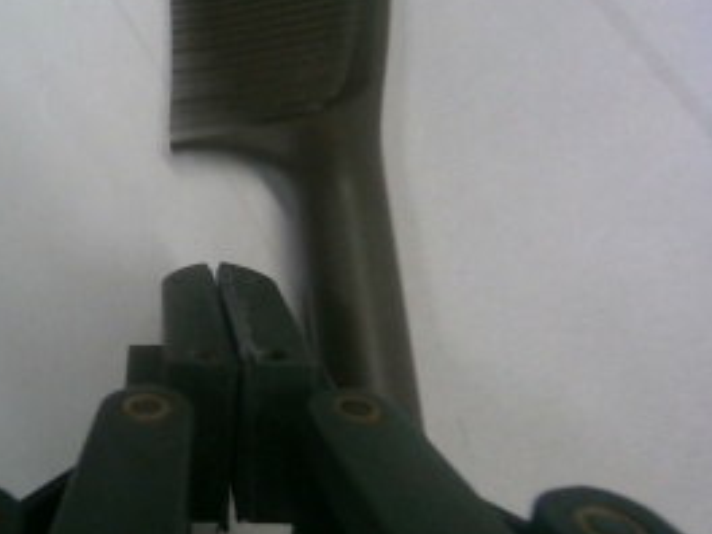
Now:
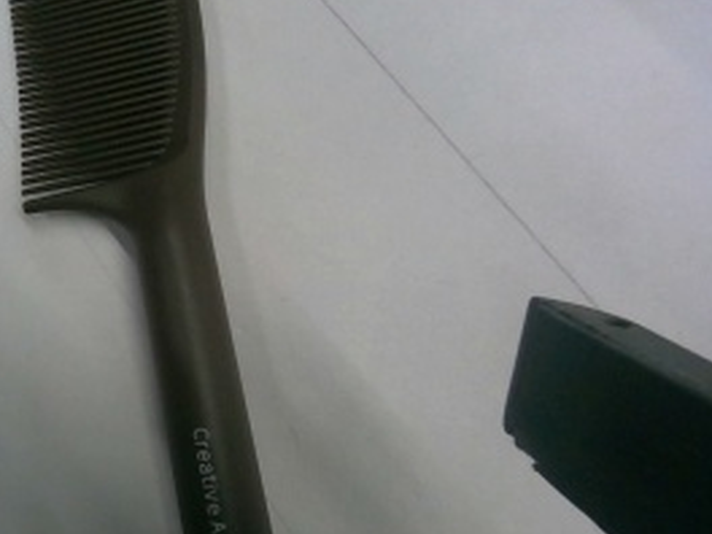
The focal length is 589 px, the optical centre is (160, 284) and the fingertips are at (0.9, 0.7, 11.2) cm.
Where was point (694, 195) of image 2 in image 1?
out of view
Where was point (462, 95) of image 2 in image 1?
[710, 43]
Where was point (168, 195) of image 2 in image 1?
[340, 144]
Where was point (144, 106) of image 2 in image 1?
[314, 46]
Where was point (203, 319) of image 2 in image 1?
[376, 283]
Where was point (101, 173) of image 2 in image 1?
[262, 116]
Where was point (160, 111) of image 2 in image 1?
[334, 51]
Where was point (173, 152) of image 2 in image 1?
[348, 96]
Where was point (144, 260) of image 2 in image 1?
[306, 211]
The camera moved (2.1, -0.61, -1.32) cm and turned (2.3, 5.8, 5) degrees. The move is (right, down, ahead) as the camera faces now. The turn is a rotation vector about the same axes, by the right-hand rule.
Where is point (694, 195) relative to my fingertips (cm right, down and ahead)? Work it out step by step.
In image 1: out of view, so can't triangulate
Estimated depth: about 14.6 cm
Right of the camera: about 13.4 cm
Down from the camera: about -2.2 cm
Offset = (right, down, depth) - fingertips = (13.4, -2.2, 14.6) - (0.9, 0.7, 11.2) = (12.5, -2.9, 3.4) cm
Between the fingers? no
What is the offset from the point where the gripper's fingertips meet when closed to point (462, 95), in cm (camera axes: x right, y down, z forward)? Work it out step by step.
In image 1: (710, 43)
Lens distortion: small
Corrected for the turn = (710, 43) rotated by (-2.3, -5.8, -5) degrees = (581, 48)
Parallax in x = 581 - 462 = 119 px
Pixels from centre = 581 - 160 = 421 px
Depth = (focal length * move right - pixels from centre * move ahead) / parallax = (589 * 2.1 - 421 * (-1.32)) / 119 = (1236.9 - (-555.72)) / 119 = 1792.62 / 119 = 15.1 cm
Right of the camera = (x - centre x) * depth / focal length = (462 - 160) * 15.1 / 589 = 7.7 cm
Down from the camera = (y - centre y) * depth / focal length = (95 - 284) * 15.1 / 589 = -4.8 cm
Offset = (right, down, depth) - fingertips = (7.7, -4.8, 15.1) - (0.9, 0.7, 11.2) = (6.8, -5.5, 3.9) cm
Between the fingers? no
